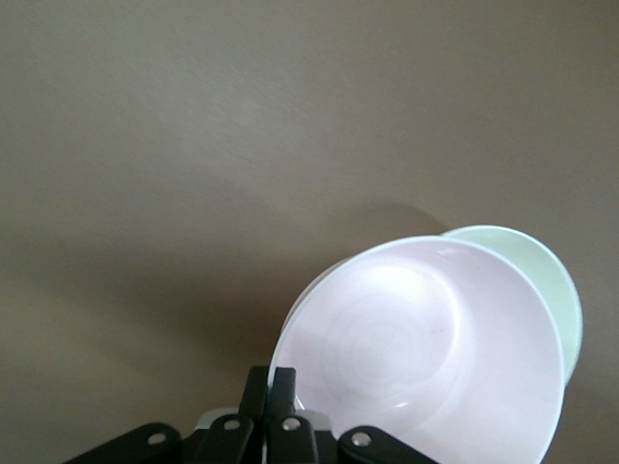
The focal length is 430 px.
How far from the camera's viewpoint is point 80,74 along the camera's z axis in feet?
0.74

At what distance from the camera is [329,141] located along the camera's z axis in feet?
0.81

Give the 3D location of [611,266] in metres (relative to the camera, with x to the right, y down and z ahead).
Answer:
(0.198, 0.023, 0.281)

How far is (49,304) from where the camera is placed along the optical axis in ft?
0.76

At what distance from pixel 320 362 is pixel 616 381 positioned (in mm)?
221

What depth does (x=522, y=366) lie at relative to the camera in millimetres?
179

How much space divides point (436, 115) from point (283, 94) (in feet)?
0.30

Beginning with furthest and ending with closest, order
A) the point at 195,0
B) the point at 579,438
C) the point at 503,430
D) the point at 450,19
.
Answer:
the point at 579,438
the point at 450,19
the point at 195,0
the point at 503,430

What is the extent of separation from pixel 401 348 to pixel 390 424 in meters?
0.04

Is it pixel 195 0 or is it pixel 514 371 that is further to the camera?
pixel 195 0

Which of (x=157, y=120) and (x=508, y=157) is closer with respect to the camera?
(x=157, y=120)

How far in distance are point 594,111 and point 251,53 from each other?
0.22m

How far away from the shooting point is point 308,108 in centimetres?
24.5

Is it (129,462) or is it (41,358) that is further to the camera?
(41,358)

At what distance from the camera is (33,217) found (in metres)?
0.23

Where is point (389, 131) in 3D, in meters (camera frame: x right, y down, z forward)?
(0.047, -0.059, 0.253)

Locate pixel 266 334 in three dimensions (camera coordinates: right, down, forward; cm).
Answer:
(-2.5, 6.1, 25.1)

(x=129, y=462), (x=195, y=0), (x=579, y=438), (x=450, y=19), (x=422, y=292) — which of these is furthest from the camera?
(x=579, y=438)

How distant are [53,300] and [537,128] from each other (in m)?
0.30

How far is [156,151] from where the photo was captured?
235 millimetres

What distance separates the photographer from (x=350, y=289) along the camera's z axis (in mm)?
205

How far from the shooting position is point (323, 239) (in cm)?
25.2

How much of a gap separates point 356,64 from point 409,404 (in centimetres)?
18.7
